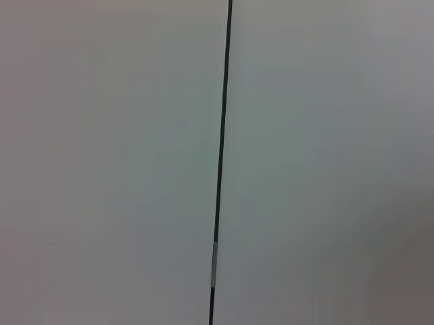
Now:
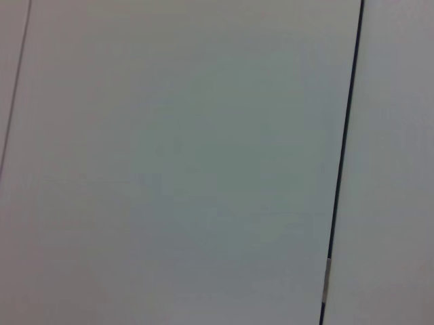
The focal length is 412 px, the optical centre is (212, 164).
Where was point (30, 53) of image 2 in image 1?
out of view
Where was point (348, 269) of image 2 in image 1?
[235, 252]
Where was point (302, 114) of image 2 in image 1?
[181, 99]
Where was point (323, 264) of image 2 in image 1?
[211, 250]
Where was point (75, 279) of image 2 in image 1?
out of view
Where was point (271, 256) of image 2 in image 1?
[159, 247]
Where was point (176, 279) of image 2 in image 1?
[60, 284]
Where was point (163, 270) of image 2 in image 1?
[44, 276]
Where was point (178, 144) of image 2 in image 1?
[51, 138]
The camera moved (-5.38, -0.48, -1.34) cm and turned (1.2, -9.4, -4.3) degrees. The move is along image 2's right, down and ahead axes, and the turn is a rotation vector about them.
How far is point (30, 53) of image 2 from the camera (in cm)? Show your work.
Match in image 1: out of view, so can't triangulate
Depth ≈ 51.5 cm
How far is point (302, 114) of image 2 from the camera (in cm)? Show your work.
Match in image 1: (181, 99)
Lens distortion: small
With the camera's turn undone = (181, 99) rotated by (-1.2, 9.4, 4.3) degrees = (253, 108)
Shift in x = 253 - 302 = -49 px
Pixels from centre = 253 - 212 = 41 px
Depth = (focal length * move right - pixels from centre * move ahead) / shift = (412 * (-5.38) - 41 * (-1.34)) / (-49) = (-2216.56 - (-54.94)) / (-49) = -2161.62 / (-49) = 44.1 cm
